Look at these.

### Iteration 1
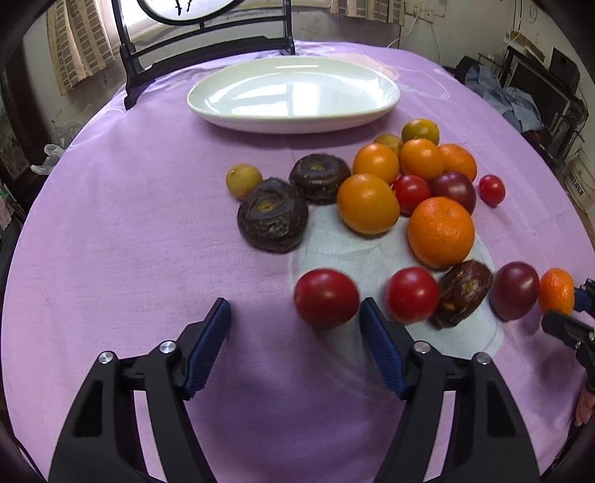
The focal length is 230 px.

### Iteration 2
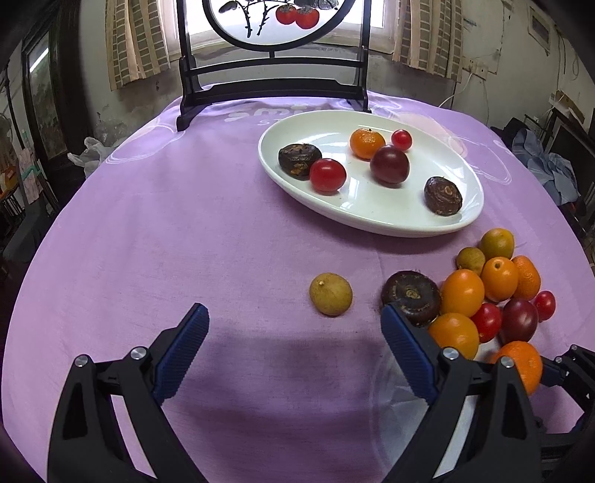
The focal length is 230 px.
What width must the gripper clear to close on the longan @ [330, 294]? 2.7cm
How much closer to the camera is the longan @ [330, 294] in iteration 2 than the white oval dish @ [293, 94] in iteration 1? 11.4cm
